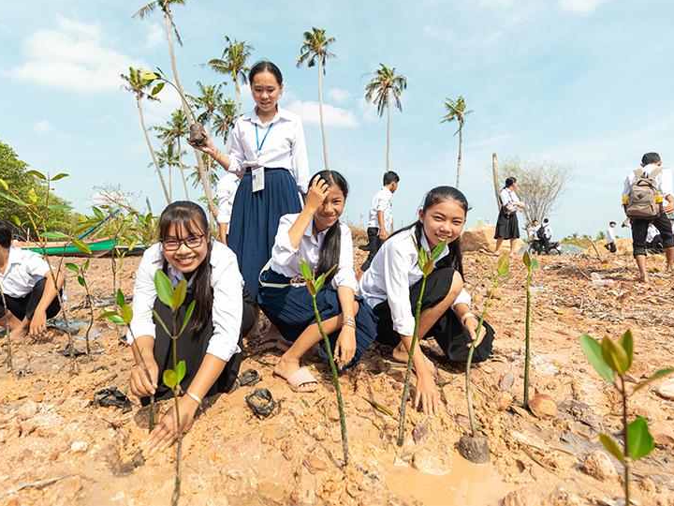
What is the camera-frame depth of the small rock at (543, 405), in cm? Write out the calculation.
Opposite edges: (528, 406), (557, 407)
Physical span across the view ≈ 14.1 cm
Span in the image = √((557 - 528)² + (407 - 406)²) = 29 px
Focal length ≈ 410 px
Distance from the camera = focal length · physical span / span in the image = 410 · 14.1 / 29 = 199.3 cm
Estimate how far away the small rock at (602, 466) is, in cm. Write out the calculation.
Opposite edges: (583, 468), (616, 468)
Physical span across the view ≈ 12.5 cm
Span in the image = 616 - 583 = 33 px
Distance from the camera = focal length · physical span / span in the image = 410 · 12.5 / 33 = 155.3 cm
